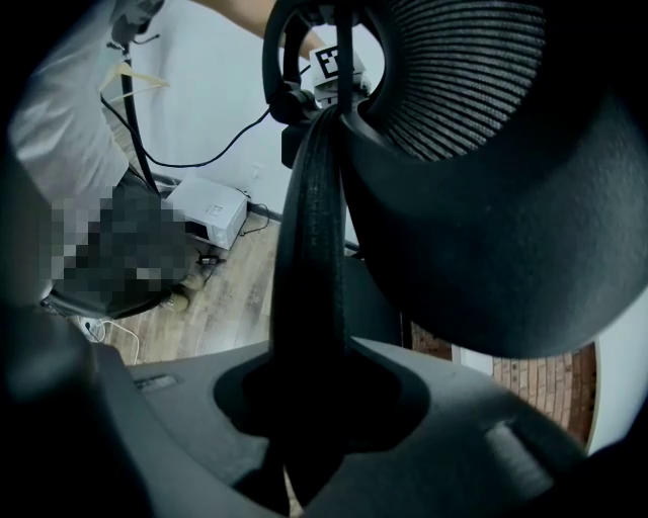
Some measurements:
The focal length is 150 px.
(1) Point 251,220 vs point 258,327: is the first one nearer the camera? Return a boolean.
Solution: False
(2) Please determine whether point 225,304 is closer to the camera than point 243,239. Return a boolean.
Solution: True
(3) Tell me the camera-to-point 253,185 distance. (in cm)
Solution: 95.6 cm
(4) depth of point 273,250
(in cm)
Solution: 115.6 cm
